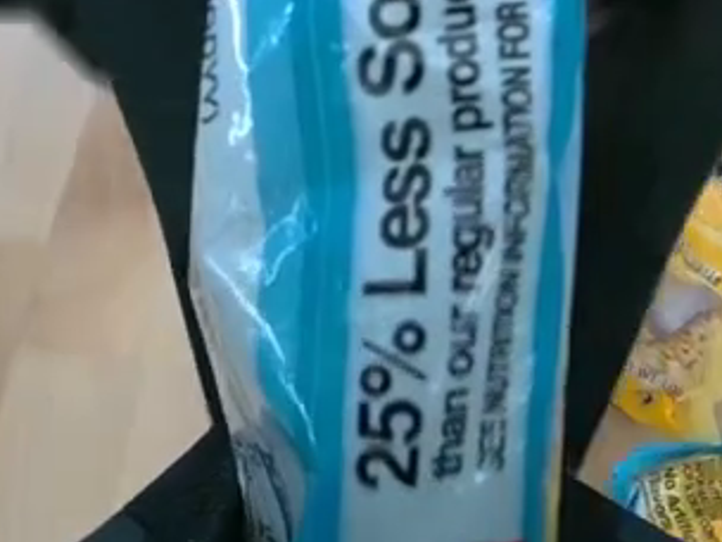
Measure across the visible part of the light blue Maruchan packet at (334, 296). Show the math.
True size ≈ 3.2 cm
Edges: (195, 292), (568, 304)
Size in pixels = √((568 − 195)² + (304 − 292)²) = 373 px
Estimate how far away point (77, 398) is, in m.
0.272
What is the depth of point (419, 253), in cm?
6.0
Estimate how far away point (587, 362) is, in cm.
11.2
